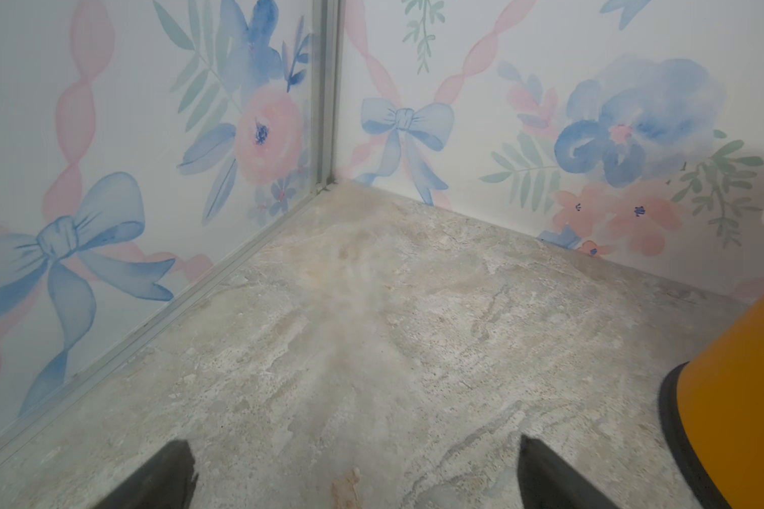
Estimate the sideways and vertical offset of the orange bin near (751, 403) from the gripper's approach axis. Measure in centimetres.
right: 24.9 / down: 8.2
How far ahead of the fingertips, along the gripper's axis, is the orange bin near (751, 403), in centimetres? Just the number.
8.9
